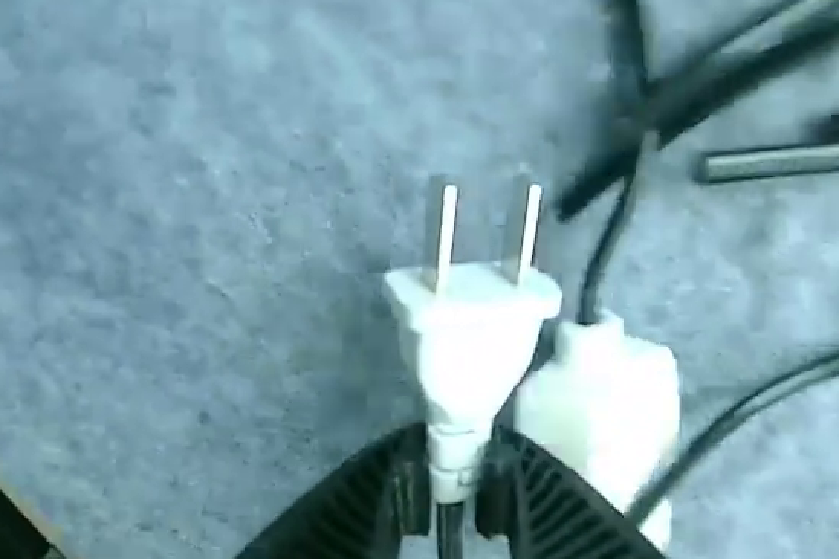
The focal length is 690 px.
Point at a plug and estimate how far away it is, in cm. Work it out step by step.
Pixel: (469, 318)
Edges: (402, 353), (541, 326)
Span in pixels = sqrt((541 - 402)^2 + (353 - 326)^2) = 142 px
True span: about 2.2 cm
Distance = focal length * true span / span in pixels = 690 * 2.2 / 142 = 10.7 cm
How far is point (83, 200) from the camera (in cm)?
12.3
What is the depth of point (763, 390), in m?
0.136
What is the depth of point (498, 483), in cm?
11.5
